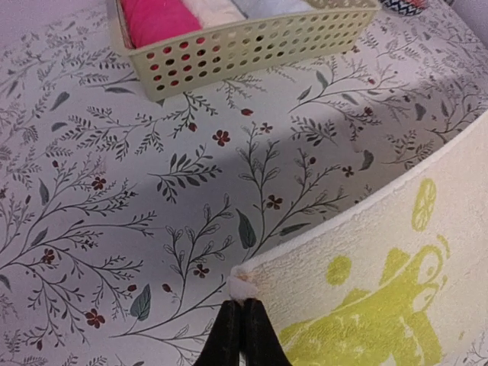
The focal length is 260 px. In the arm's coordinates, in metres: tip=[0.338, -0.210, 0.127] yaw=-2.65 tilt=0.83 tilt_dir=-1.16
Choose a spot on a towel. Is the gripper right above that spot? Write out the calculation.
Towel: pixel (382, 266)
Going straight down, the gripper lands at: (242, 310)
Gap right in the image ≈ 0.089 m
Gap up in the image ≈ 0.015 m
Image right, in the arm's axes = (cos(yaw), sin(yaw)) = (cos(-2.65), sin(-2.65)) = (-0.882, -0.472)
Image up, in the arm's axes = (-sin(yaw), cos(yaw)) = (0.472, -0.882)
Move = gap right · image right + gap up · image up = 0.089 · (-0.882, -0.472) + 0.015 · (0.472, -0.882) = (-0.071, -0.055) m
Target = tip + move = (0.338, -0.210) + (-0.071, -0.055) = (0.267, -0.265) m
Length of the move = √((-0.071)² + (-0.055)²) = 0.090 m
Lined up (within 0.02 m)? 0.090 ≥ 0.02, so no
